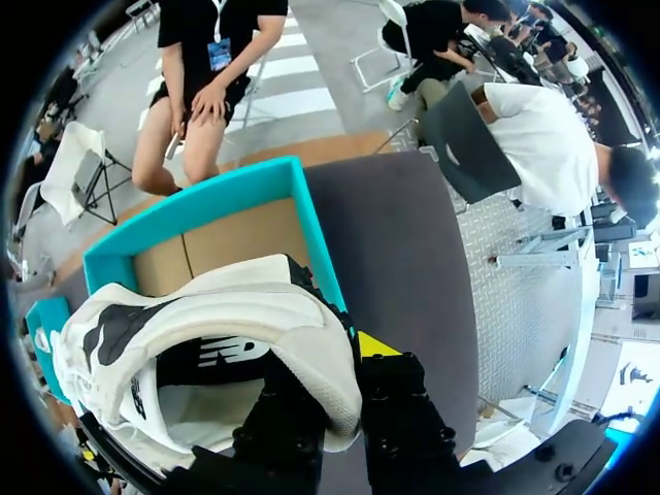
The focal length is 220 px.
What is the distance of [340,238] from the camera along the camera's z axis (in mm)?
374

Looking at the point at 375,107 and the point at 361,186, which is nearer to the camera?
the point at 361,186

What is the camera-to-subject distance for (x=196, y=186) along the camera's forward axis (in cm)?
19.3

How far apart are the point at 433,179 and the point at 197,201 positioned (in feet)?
1.435

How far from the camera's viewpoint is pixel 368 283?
382 mm

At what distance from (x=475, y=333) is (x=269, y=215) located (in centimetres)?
52.9

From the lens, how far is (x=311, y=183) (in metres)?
0.365

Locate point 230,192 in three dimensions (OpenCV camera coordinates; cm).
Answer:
(-14.5, -7.8, 24.0)

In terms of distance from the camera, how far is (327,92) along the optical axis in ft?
3.945

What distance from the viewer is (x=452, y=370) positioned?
0.419 metres

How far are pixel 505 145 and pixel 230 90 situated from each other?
92.4 cm

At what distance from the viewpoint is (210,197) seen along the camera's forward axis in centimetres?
22.7

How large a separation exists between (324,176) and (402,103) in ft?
4.450

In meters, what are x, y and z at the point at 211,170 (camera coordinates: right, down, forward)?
(-0.420, -0.263, 0.558)

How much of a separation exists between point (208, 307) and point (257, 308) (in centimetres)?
2.0

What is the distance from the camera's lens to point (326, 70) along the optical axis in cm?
121.1

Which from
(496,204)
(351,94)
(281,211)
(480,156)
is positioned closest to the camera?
(281,211)

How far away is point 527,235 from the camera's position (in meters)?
1.576

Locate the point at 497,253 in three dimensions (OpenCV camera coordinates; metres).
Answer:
(1.234, -0.004, 1.445)

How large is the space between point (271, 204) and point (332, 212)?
0.346 feet

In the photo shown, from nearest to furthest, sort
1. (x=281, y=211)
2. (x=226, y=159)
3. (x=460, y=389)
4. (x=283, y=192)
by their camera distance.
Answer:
(x=283, y=192)
(x=281, y=211)
(x=460, y=389)
(x=226, y=159)

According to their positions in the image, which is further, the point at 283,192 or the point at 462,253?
the point at 462,253

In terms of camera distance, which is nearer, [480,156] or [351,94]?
[480,156]
